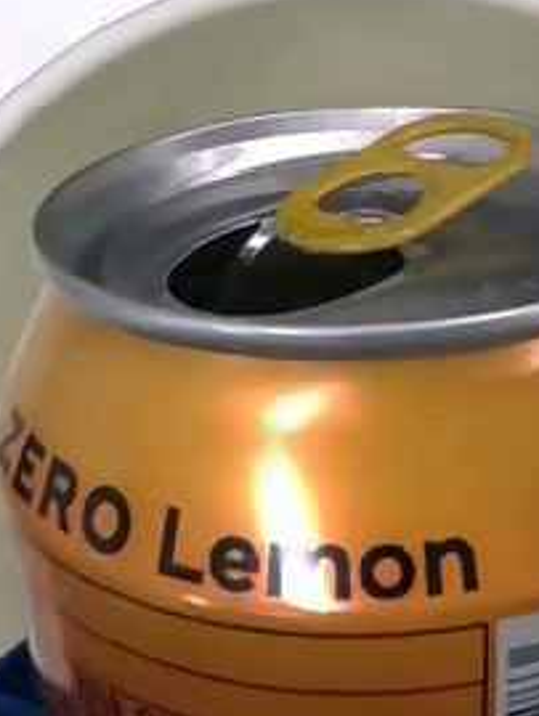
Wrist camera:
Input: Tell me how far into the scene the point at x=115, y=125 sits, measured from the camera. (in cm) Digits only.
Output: 21.0
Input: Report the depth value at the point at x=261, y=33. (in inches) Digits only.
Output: 8.0
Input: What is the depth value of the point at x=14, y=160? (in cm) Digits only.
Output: 19.8
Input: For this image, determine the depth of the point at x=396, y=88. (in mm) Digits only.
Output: 227
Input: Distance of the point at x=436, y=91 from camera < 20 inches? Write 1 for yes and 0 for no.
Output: 1
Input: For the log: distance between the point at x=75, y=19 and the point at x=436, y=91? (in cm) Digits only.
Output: 24.5
